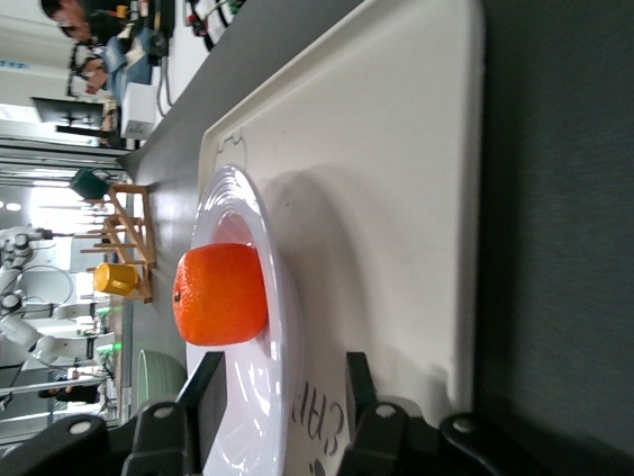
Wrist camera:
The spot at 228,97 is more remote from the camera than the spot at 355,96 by twenty-two centimetres.
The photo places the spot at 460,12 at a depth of fourteen centimetres.
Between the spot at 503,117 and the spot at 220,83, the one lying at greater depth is the spot at 220,83.
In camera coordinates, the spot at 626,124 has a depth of ten centimetres.
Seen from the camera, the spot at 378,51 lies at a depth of nineteen centimetres.
